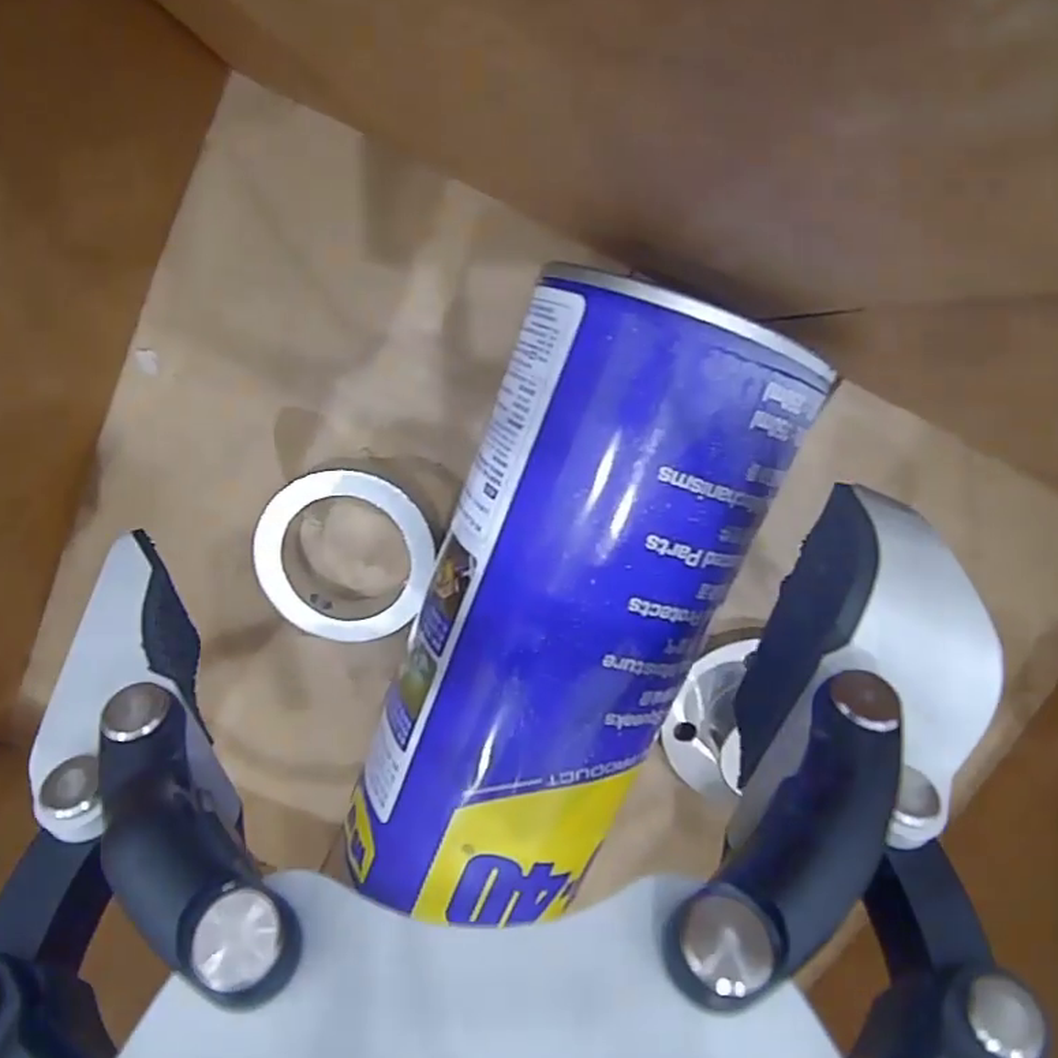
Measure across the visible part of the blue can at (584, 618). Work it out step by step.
Physical size: about 5.9 cm
Edge pixels: (437, 564), (690, 657)
Apparent size = sqrt((690 - 437)^2 + (657 - 564)^2) = 270 px
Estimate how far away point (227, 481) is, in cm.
19.0
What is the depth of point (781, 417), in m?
0.130
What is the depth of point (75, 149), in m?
0.139
